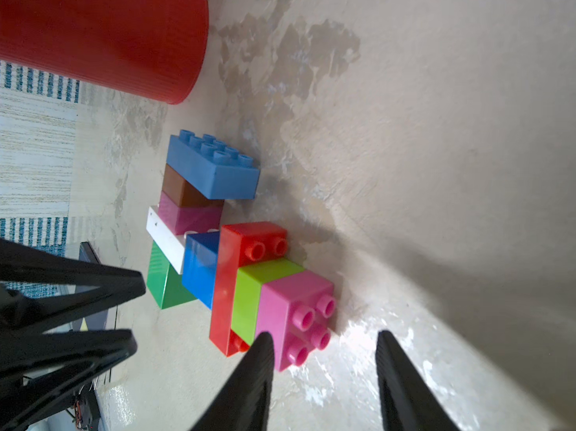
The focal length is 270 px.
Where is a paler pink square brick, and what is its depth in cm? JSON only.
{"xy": [298, 304], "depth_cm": 11.8}
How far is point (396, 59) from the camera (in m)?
0.120
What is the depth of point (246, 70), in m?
0.186
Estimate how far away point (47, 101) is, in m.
0.543
